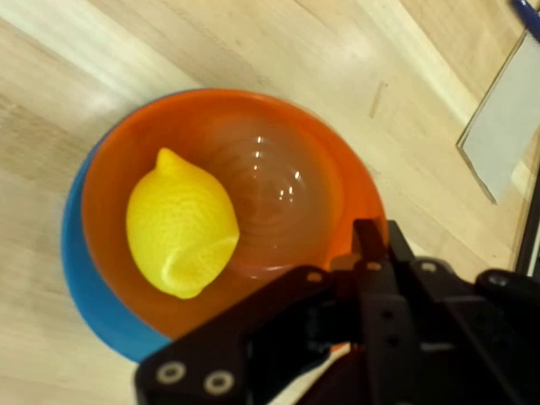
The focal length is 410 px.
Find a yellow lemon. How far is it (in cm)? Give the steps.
Pixel: (182, 225)
Edge pixels: (145, 278), (213, 176)
Size in pixels = sqrt((213 - 145)**2 + (278 - 176)**2) = 123 px
Actual size ~ 4.8 cm
Distance from the camera = focal length * actual size / size in pixels = 410 * 4.8 / 123 = 16.0 cm
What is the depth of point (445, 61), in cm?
31.8
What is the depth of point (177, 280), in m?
0.160
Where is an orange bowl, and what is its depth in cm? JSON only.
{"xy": [264, 122], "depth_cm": 17.1}
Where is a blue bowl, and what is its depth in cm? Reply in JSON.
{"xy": [92, 293], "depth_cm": 16.4}
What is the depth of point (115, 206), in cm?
16.0
